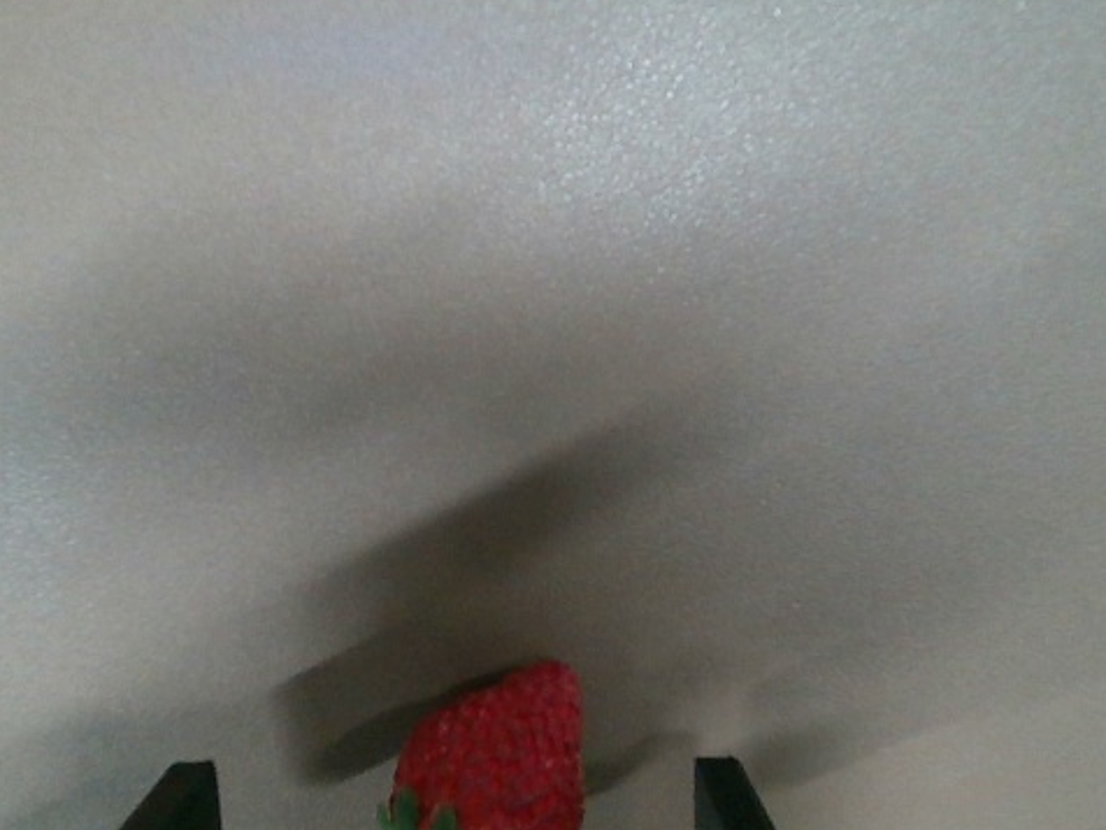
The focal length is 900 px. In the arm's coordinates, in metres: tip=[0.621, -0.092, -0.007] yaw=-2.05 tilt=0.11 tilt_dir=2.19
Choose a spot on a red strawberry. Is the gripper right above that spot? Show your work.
Red strawberry: at (482, 812)
Spot straight below the gripper: (457, 782)
Error right in the picture: about 0.006 m
Error up in the picture: about 0.010 m (measured parallel to the ground, though from here the point appears below the landing spot)
Picture right, in the arm's axes = (cos(yaw), sin(yaw)) = (cos(-2.05), sin(-2.05)) = (-0.461, -0.887)
Picture up, in the arm's axes = (-sin(yaw), cos(yaw)) = (0.887, -0.461)
Move = error right * picture right + error up * picture up = 0.006 * (-0.461, -0.887) + 0.010 * (0.887, -0.461) = (0.006, -0.010) m
Target = tip + move = (0.621, -0.092) + (0.006, -0.010) = (0.627, -0.102) m
Length of the move = sqrt(0.006^2 + (-0.010)^2) = 0.012 m
Lined up (within 0.02 m)? 0.012 < 0.02, so yes
